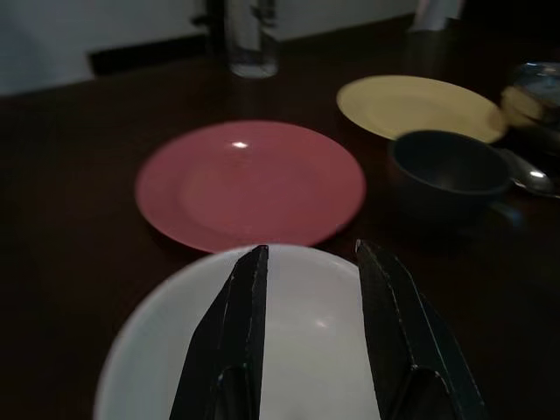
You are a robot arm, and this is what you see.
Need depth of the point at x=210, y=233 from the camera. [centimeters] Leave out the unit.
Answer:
29.2
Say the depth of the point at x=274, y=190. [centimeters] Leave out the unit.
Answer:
34.4
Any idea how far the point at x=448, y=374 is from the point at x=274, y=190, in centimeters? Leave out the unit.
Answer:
28.7
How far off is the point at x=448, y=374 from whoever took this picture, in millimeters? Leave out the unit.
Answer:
64
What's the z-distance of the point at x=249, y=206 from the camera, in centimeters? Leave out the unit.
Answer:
32.4
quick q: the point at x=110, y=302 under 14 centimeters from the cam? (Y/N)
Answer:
N
